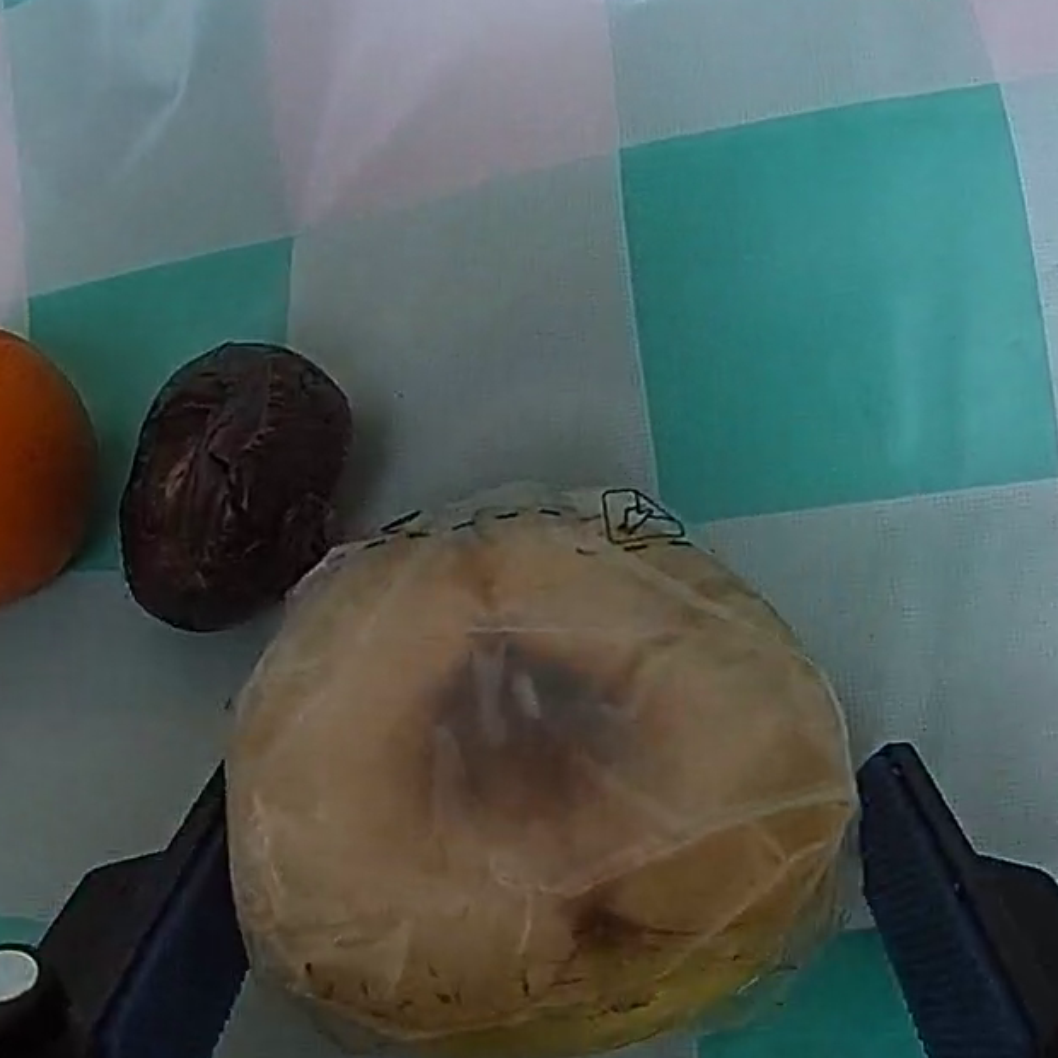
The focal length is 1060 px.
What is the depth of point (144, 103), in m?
0.168
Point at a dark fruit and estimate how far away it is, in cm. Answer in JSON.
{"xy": [226, 509], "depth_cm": 12.9}
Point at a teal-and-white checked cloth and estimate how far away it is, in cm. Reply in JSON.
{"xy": [983, 24], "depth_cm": 13.5}
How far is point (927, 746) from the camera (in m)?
0.126
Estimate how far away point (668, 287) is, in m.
0.146
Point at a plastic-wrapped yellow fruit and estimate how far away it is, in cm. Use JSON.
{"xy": [538, 772], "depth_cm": 9.4}
